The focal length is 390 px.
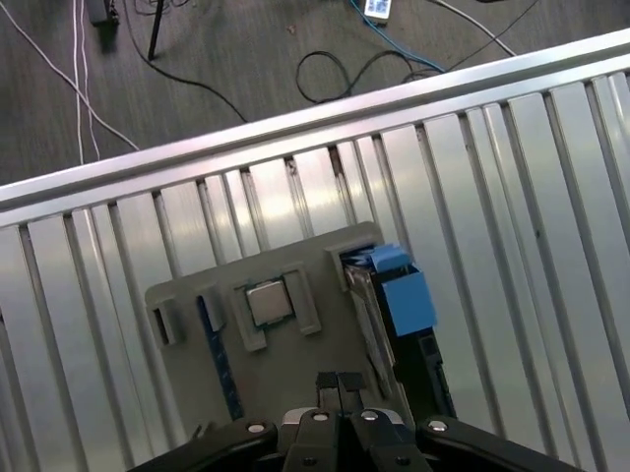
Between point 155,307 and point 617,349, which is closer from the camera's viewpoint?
point 155,307

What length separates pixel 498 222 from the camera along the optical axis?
13.64 inches

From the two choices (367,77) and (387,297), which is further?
(367,77)

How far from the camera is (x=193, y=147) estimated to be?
34.1cm

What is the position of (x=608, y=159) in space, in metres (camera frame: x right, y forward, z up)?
(0.269, 0.350, 0.073)

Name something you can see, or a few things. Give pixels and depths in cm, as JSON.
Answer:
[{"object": "small chip", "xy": [268, 304], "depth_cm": 32.1}, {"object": "holder", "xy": [325, 258], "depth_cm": 33.2}, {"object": "slatted metal table", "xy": [492, 177], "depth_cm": 34.7}, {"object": "memory stick", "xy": [219, 355], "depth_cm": 31.5}, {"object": "floor", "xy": [325, 59], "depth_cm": 119.8}, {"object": "disk", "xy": [386, 313], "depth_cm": 18.6}]

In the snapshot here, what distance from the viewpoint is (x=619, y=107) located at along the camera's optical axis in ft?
1.15

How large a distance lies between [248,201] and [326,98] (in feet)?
3.10

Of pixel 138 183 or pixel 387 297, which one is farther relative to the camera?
pixel 138 183

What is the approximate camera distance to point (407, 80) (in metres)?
1.21

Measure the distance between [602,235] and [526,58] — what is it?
17.3cm

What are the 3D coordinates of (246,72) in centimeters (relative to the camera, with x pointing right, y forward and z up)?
(-20.2, 119.3, 51.6)

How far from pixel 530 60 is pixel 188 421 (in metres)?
0.44

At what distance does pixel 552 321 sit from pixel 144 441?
374 millimetres

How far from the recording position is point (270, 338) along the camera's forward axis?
0.33 meters

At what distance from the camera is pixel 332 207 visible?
34.3 centimetres

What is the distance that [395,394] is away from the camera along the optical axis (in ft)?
0.69

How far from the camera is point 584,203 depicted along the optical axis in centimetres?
34.7
